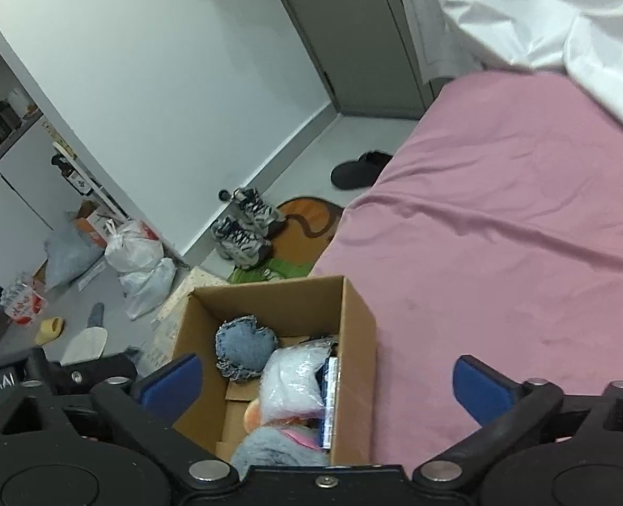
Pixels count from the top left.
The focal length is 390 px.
Prompt: depth from camera for the point at (x=598, y=202)
Response: 316mm

Prompt: What's the range from the camera to the point at (x=174, y=34)?
Response: 1049mm

Prompt: the camera and the point at (x=236, y=296) less than 700mm apart?
Response: Yes

Prompt: Could you estimate how far the point at (x=378, y=229) is from the camera?
Response: 426mm

Prompt: the point at (x=287, y=443) or the point at (x=335, y=242) nearer to camera
Response: The point at (x=287, y=443)

